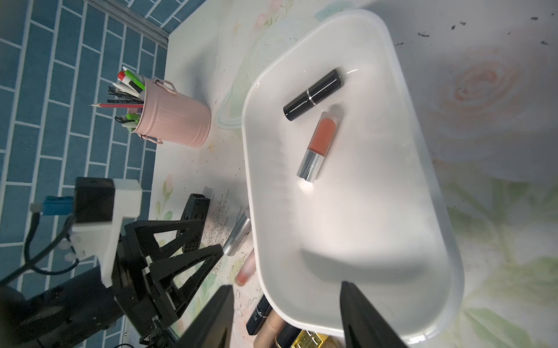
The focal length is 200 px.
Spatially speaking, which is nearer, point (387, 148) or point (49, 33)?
point (387, 148)

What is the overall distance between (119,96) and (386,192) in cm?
44.4

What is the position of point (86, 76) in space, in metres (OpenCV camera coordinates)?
(-0.513, -0.255, 0.514)

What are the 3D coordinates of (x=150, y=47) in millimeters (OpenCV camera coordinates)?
(-416, -395, 623)

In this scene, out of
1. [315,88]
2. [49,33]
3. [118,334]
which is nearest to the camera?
[315,88]

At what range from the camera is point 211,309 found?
0.08 m

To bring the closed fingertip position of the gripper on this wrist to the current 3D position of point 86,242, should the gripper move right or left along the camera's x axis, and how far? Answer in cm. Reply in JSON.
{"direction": "left", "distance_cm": 16.3}

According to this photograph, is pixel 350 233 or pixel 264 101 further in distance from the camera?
pixel 264 101

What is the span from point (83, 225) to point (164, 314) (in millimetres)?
101

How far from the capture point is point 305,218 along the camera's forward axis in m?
0.25

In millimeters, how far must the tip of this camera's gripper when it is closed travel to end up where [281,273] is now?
118

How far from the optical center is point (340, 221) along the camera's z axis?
0.22 m

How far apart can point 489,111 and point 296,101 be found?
0.18m

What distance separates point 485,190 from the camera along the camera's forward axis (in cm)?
15.3

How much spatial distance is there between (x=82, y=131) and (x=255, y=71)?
1.681 ft

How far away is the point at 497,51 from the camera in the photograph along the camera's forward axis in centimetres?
15.7

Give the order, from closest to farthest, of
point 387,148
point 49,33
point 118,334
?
point 387,148 < point 49,33 < point 118,334

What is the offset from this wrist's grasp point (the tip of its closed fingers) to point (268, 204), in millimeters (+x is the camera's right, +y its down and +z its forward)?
(-15, -25, 132)

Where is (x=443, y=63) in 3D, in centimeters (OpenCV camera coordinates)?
(14.7, -9.9, 17.7)

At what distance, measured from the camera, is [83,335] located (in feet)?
0.57

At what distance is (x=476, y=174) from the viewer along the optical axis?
0.516 ft

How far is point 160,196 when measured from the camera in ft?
1.73

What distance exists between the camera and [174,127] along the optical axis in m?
0.36

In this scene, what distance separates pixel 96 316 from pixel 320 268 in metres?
0.22

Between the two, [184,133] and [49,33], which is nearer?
[184,133]

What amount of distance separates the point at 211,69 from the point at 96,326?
42.6 centimetres

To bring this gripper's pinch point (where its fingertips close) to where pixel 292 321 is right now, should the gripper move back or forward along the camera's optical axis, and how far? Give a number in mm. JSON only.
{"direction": "forward", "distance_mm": 73}
